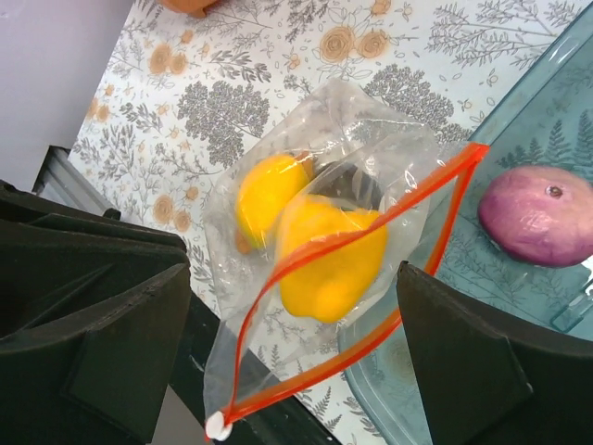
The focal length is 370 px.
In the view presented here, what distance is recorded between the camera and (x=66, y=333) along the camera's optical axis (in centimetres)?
7.9

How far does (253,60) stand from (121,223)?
32.8 centimetres

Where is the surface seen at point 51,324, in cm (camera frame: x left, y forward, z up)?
(5.9, 8.7, -2.4)

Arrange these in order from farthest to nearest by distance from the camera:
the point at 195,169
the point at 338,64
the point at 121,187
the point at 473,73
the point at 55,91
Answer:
1. the point at 55,91
2. the point at 121,187
3. the point at 195,169
4. the point at 338,64
5. the point at 473,73

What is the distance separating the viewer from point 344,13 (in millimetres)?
384

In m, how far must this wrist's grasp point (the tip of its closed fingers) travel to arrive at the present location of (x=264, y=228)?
0.174

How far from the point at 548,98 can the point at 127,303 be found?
33.8 cm

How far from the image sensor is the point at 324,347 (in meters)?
0.369

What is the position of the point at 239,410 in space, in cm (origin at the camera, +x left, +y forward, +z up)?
(3.6, 22.8, -11.6)

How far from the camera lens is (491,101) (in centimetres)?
31.0

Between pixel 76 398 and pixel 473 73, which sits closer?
pixel 76 398

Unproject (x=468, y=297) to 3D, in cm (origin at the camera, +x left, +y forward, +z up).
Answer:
(-5.1, 10.7, -2.1)

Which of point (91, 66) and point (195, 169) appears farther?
point (91, 66)

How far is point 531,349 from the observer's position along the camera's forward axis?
0.066m

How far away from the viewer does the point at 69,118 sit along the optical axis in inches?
24.64

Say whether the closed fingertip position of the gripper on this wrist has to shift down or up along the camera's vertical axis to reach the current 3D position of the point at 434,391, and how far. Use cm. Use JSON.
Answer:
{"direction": "down", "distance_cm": 3.1}

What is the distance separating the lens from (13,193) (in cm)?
16.0

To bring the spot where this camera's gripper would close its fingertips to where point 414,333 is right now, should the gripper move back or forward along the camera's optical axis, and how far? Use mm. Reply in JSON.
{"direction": "back", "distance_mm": 22}

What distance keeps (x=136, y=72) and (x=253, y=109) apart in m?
0.240

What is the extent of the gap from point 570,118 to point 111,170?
572 mm

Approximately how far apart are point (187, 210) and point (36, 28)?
0.361 meters

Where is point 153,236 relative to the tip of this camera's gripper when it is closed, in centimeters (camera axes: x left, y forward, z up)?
(7.2, 3.6, 1.4)

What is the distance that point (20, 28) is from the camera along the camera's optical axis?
0.512 m

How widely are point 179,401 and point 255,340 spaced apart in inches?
5.80

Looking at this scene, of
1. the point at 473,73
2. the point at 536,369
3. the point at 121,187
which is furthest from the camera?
the point at 121,187

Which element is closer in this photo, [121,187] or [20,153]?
[121,187]

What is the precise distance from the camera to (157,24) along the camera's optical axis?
1.739ft
